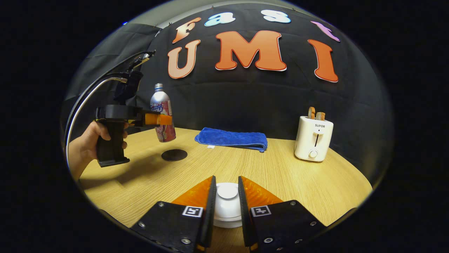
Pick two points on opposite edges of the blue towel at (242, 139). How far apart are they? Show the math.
Actual size: about 33.3 cm
Edges: (198, 133), (267, 143)
Size in pixels = sqrt((267 - 198)^2 + (143 - 133)^2) = 70 px
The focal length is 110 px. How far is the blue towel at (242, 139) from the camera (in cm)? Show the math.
Depth = focal length * actual size / size in pixels = 110 * 33.3 / 70 = 52.3 cm
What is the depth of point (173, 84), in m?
0.64
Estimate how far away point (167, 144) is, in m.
0.48
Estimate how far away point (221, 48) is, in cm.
46.2
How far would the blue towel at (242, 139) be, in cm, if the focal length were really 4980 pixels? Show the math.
Depth = focal length * actual size / size in pixels = 4980 * 33.3 / 70 = 2369.1 cm
